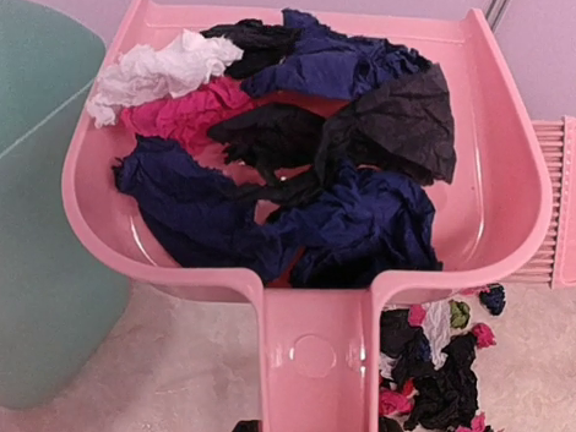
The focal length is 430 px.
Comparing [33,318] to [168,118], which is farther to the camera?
[33,318]

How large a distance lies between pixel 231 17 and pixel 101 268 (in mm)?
208

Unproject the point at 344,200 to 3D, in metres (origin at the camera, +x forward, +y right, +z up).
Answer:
(0.113, 0.015, 0.004)

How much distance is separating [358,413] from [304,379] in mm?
13

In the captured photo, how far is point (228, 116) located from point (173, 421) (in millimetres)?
302

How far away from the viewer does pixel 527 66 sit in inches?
29.02

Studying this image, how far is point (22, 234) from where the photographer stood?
0.623 ft

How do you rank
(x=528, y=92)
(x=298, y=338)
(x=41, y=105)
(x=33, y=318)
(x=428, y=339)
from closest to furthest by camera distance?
(x=298, y=338)
(x=33, y=318)
(x=41, y=105)
(x=428, y=339)
(x=528, y=92)

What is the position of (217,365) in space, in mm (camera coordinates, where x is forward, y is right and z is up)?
(375, -65, -135)

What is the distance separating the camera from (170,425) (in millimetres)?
331

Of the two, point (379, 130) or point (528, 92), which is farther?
point (528, 92)

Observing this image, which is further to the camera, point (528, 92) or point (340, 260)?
point (528, 92)

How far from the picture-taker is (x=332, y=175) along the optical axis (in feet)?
0.39

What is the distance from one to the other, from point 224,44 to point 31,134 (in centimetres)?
10.0

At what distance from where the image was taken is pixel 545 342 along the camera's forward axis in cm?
44.8

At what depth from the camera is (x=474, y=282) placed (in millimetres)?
96

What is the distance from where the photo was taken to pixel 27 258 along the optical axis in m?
0.20

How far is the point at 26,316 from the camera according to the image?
227 mm

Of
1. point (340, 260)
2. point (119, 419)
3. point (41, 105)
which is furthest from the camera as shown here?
point (119, 419)

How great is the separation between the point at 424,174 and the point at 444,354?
1.108ft

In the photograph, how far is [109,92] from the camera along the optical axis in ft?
0.39

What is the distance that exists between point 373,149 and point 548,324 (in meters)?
0.48

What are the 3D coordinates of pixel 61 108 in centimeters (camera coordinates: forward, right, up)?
(17.5, -10.3, 4.9)
